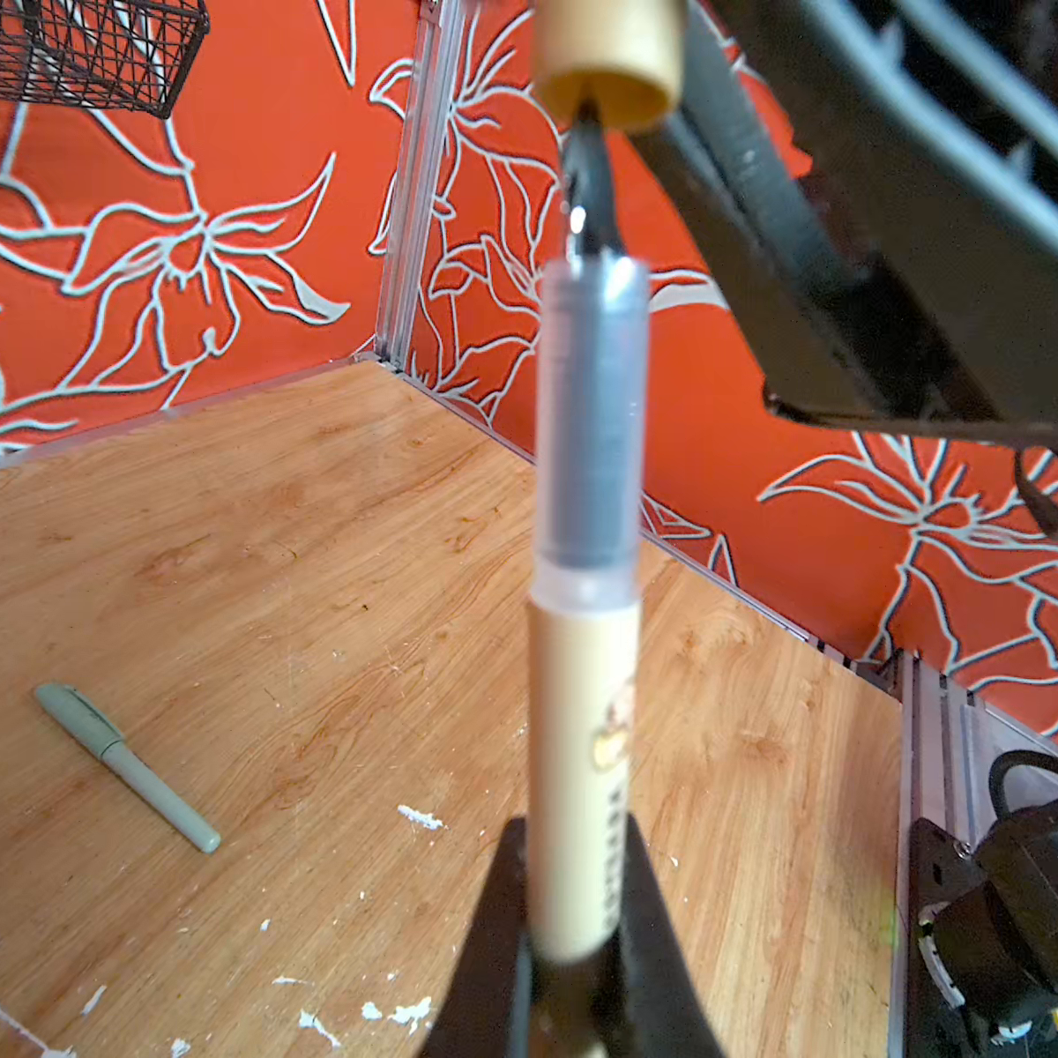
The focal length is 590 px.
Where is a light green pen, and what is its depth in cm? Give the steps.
Pixel: (128, 770)
Endpoints: (44, 685), (218, 846)
Size in the image = √((218 − 44)² + (846 − 685)²) = 237 px
True size ≈ 13.8 cm
Depth = focal length × true size / size in the image = 590 × 13.8 / 237 = 34.4 cm
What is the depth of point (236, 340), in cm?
62.6
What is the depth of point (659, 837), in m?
0.401
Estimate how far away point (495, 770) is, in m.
0.400
